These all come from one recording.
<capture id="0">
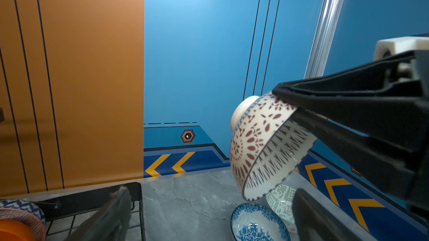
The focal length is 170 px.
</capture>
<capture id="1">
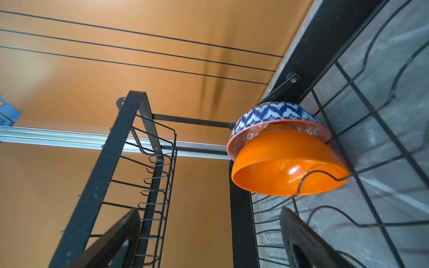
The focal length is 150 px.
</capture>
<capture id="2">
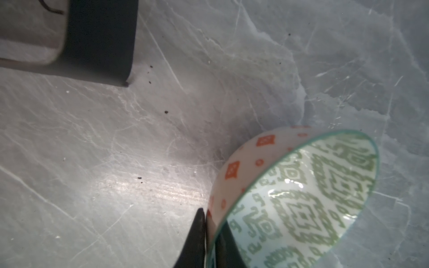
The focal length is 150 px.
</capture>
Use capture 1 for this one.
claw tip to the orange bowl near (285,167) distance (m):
0.150
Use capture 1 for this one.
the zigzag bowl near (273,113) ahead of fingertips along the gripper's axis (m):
0.084
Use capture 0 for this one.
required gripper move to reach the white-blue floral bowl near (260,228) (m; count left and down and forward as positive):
(-0.111, 0.318, 0.157)
